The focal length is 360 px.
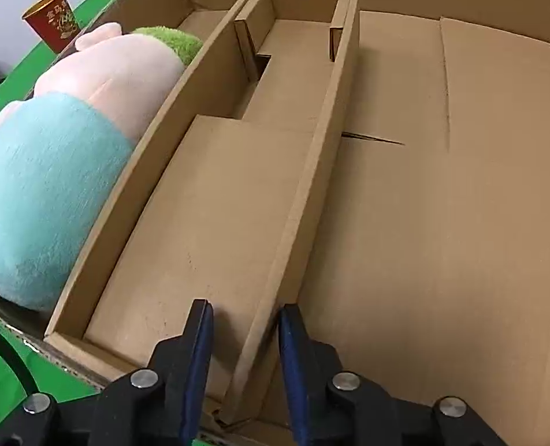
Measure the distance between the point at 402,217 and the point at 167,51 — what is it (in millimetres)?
159

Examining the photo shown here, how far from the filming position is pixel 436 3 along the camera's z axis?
0.252m

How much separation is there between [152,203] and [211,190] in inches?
1.11

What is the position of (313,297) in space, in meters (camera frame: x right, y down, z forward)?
(0.019, 0.035, 0.166)

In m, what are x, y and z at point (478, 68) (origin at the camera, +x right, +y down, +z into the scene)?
(0.162, -0.119, 0.227)

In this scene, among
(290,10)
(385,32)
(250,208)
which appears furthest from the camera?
(385,32)

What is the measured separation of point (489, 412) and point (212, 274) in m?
0.143

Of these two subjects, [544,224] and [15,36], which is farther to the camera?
[15,36]

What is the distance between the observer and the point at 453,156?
195 millimetres

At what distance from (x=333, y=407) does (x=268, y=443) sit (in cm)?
3.5

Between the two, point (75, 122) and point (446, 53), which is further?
point (446, 53)

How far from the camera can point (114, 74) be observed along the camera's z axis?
157mm

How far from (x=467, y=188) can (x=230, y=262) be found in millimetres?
141

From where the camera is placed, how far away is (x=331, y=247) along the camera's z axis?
0.586 feet

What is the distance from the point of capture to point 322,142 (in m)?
0.142

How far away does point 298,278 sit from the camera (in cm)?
14.7

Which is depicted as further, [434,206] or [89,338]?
[434,206]

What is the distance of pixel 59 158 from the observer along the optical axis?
12.7 cm

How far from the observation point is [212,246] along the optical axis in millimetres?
142

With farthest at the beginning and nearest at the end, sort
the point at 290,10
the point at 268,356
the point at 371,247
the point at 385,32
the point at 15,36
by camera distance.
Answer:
the point at 15,36
the point at 385,32
the point at 290,10
the point at 371,247
the point at 268,356

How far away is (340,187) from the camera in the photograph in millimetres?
196

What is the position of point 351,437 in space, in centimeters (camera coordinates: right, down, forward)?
(1.7, 4.5, 6.4)

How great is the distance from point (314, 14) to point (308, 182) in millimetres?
172
